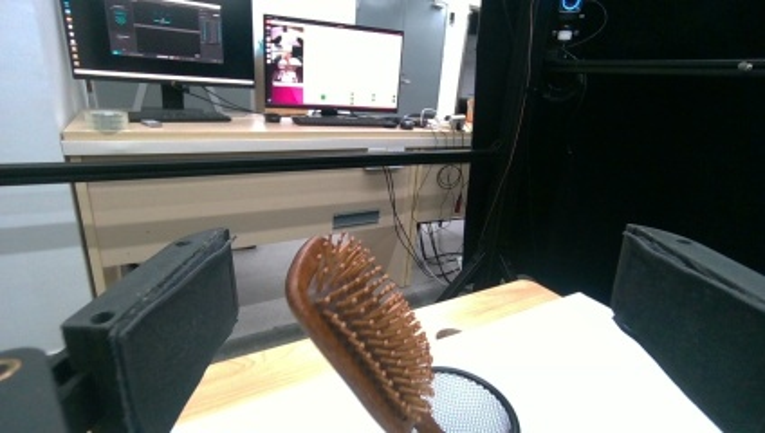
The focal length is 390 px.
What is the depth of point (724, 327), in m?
0.067
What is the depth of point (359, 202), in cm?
160.7
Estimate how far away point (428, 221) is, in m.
1.817
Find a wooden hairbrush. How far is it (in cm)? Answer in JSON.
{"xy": [354, 314], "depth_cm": 20.9}
